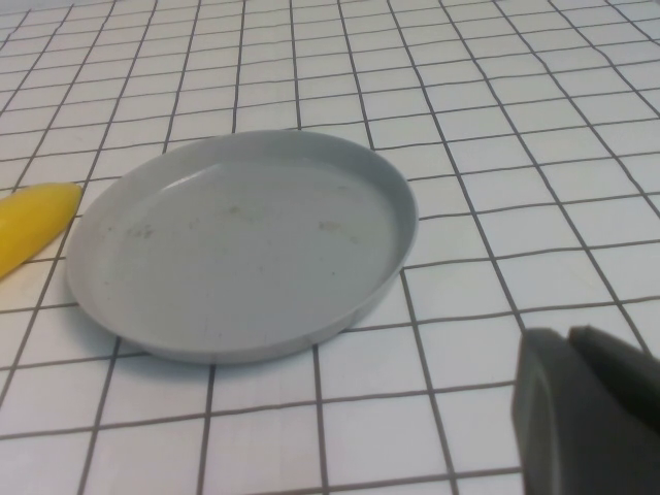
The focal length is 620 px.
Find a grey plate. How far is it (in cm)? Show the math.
Position in the image: (248, 242)
Edges: (67, 279), (417, 217)
Size in pixels = √((417 − 67)² + (279 − 217)²) = 355 px
Physical size ≈ 19.0 cm
Distance from the camera = focal length × physical size ÷ size in pixels = 620 × 19.0 ÷ 355 = 33.2 cm
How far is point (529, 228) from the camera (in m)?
0.351
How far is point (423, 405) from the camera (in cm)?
27.2
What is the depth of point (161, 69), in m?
0.540
